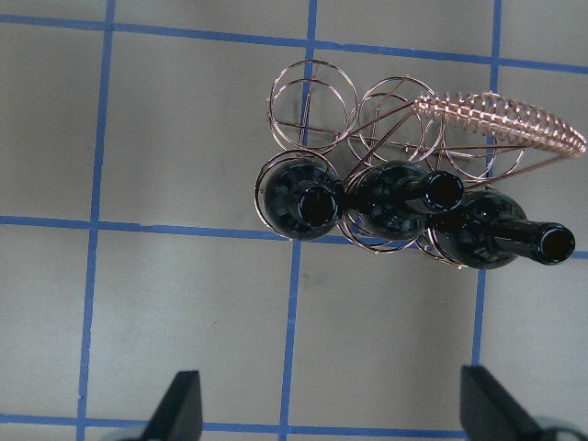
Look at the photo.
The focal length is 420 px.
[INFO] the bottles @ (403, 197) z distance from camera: 13 inches.
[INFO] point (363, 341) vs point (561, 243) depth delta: 10 inches.
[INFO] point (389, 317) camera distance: 21 inches.
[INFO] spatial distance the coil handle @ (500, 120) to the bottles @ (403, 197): 5 inches.
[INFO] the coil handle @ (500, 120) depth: 8 inches.
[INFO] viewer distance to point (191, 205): 20 inches.
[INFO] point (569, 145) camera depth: 8 inches.
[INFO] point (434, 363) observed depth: 21 inches.
